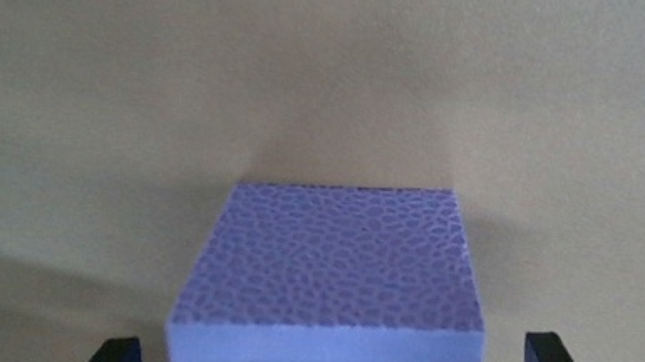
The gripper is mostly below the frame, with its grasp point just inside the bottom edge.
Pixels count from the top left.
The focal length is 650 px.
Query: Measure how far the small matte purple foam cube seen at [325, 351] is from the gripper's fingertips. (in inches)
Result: About 1.8 in.
